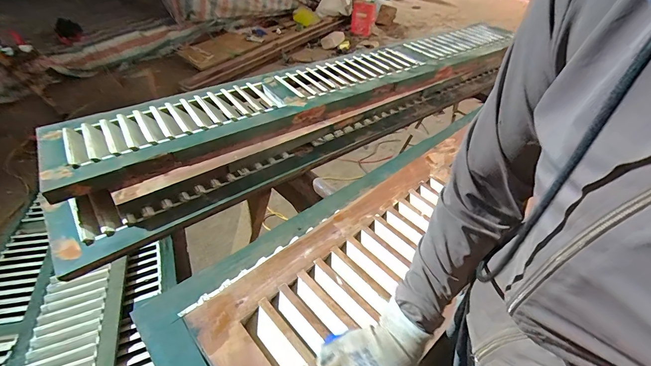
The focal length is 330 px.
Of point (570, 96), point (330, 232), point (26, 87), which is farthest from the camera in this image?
point (26, 87)

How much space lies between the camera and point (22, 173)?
1611 mm

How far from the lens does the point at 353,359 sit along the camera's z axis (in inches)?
15.01

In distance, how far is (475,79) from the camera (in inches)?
51.38

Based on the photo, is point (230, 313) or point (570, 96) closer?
point (570, 96)

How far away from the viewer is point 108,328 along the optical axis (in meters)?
1.11

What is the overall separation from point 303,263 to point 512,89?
42.4 cm

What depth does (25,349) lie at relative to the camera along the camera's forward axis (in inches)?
41.59

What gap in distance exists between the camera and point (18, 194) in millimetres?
1598

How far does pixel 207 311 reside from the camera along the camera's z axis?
1.674 feet

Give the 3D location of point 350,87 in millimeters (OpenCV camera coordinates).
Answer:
(78, -303, 1036)

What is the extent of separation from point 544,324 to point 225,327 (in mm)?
418

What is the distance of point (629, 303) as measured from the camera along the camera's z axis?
0.576ft

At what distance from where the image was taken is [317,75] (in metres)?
1.17

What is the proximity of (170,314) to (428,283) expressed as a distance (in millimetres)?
431

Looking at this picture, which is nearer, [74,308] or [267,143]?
[267,143]

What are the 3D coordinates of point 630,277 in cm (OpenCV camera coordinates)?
(15.8, 4.9, 16.9)

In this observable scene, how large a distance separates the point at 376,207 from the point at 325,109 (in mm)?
388

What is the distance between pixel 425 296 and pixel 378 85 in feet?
2.67

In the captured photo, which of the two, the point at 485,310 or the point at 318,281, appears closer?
the point at 485,310

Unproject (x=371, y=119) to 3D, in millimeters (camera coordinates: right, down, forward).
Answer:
(145, -202, 1046)

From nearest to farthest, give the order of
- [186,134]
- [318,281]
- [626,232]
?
1. [626,232]
2. [318,281]
3. [186,134]

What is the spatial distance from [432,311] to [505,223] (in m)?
0.14
